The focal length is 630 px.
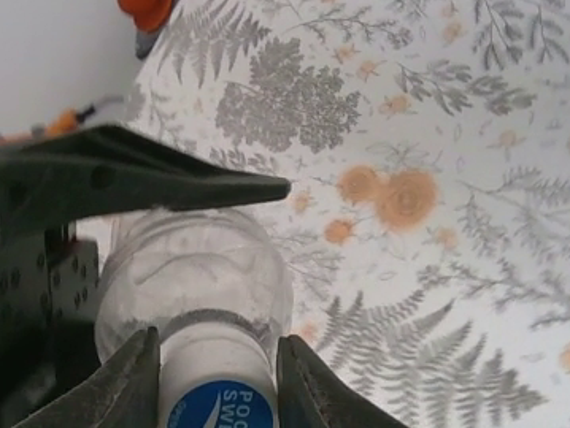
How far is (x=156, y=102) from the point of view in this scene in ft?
2.166

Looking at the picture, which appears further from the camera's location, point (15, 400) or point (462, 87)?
point (462, 87)

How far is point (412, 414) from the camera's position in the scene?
409mm

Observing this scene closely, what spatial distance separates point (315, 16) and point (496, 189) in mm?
239

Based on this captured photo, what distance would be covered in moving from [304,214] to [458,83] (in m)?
0.149

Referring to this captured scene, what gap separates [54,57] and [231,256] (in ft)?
1.922

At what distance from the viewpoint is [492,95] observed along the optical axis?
450 mm

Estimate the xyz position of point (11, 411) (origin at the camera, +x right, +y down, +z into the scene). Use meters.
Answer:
(-0.093, 0.067, 0.200)

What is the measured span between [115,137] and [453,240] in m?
0.276

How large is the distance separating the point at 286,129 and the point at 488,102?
0.168 m

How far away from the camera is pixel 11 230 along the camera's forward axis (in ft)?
0.536

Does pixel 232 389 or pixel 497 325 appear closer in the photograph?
pixel 232 389

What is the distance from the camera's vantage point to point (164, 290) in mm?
175

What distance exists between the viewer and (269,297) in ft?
0.598

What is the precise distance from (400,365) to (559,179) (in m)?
0.154

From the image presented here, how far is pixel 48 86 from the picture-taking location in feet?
2.284

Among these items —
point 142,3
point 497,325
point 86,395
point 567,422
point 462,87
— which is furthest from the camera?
point 142,3

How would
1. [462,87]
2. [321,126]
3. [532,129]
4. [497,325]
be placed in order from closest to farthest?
[497,325], [532,129], [462,87], [321,126]

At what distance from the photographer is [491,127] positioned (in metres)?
0.443

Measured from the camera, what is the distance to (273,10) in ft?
1.969

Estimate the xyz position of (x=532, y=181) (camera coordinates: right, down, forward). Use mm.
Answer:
(156, -20, 416)

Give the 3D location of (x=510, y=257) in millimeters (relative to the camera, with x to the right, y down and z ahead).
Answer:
(141, 28, 407)

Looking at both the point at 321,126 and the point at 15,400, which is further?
the point at 321,126
